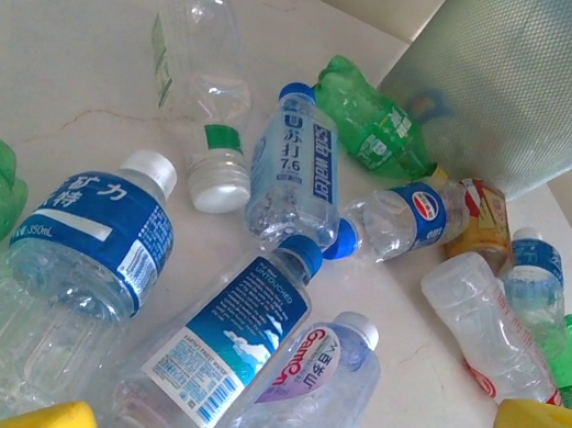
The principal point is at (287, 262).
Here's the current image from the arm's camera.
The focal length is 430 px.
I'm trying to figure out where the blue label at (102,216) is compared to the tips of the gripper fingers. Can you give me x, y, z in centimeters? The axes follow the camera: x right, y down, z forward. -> (-8.2, -5.5, 9.4)
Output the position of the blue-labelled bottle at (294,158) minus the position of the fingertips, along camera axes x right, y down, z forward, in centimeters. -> (0.4, -10.5, 19.6)
